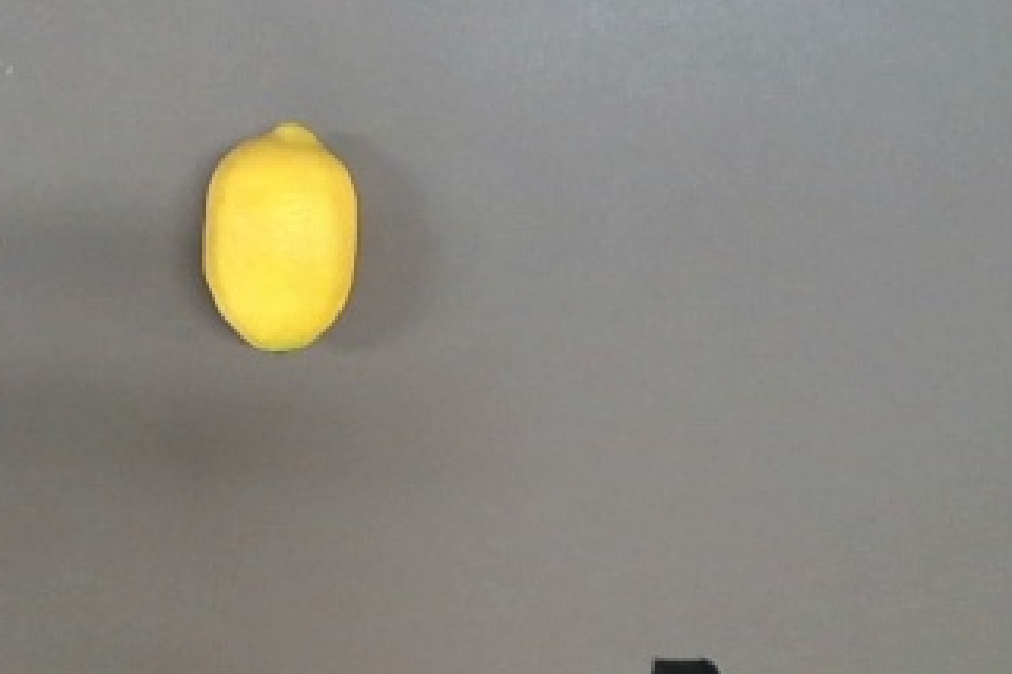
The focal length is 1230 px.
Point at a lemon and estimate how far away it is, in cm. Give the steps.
Pixel: (283, 194)
Edge pixels: (279, 124), (279, 349)
Size in pixels = 349 - 124 = 225 px
Physical size: about 9.0 cm
Distance = focal length * physical size / size in pixels = 1230 * 9.0 / 225 = 49.2 cm
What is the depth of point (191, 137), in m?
0.528
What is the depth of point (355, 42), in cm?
51.9
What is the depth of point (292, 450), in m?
0.545
